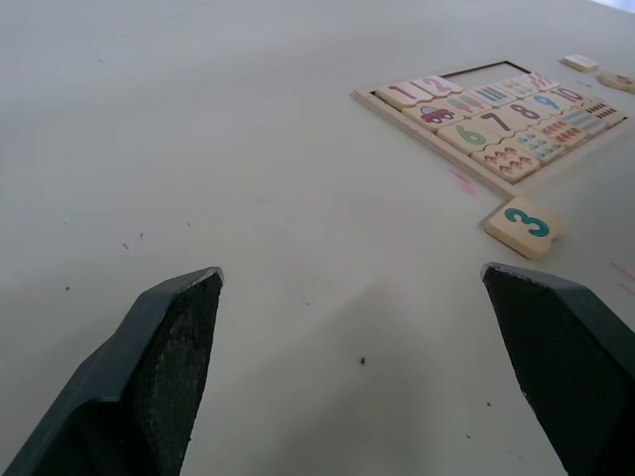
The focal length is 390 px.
<question>What is the distance between the camera and the surface at 593,340?</question>
<answer>6.3 cm</answer>
<question>Tell me if the surface at 354,315 is nearer to the camera than 30 cm. Answer yes or no.</question>
<answer>yes</answer>
<question>How far away does the surface at 545,377 sit from the point where this was shot?</question>
<answer>7.6 cm</answer>
<question>How far away does the surface at 305,266 sit from the point where this was shot?</question>
<answer>14.3 cm</answer>
<question>i need the depth for the surface at 488,91</question>
<answer>28.6 cm</answer>
